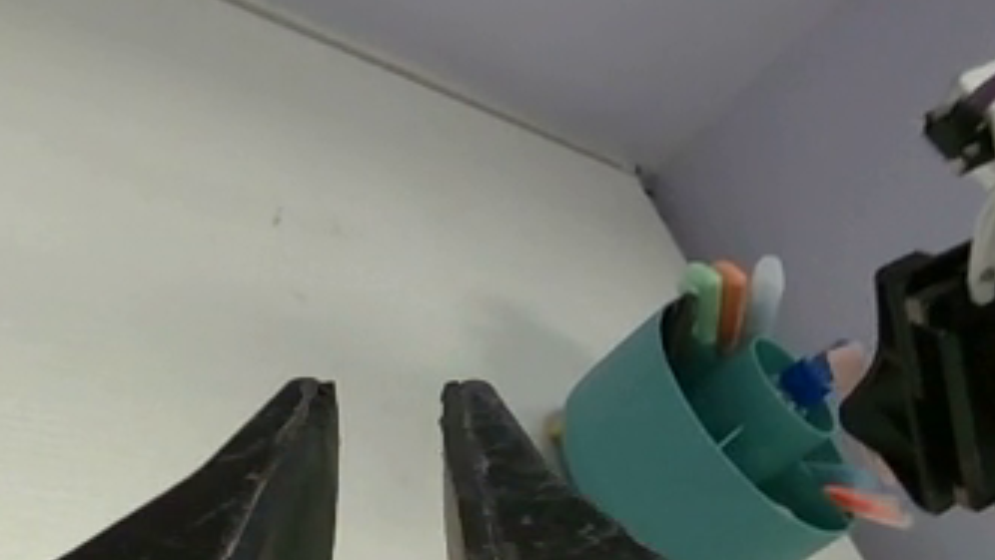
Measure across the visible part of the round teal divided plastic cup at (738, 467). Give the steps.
True span ≈ 14.0 cm
Opposite edges: (606, 359), (828, 541)
Span in pixels = √((828 - 606)² + (541 - 359)²) = 287 px
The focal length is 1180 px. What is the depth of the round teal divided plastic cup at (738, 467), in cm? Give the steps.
Depth = focal length × true span / span in pixels = 1180 × 14.0 / 287 = 57.6 cm
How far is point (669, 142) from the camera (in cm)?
106.0
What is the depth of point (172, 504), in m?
0.10
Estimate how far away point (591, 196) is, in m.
0.93
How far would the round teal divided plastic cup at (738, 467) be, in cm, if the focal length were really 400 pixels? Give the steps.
Depth = focal length × true span / span in pixels = 400 × 14.0 / 287 = 19.5 cm
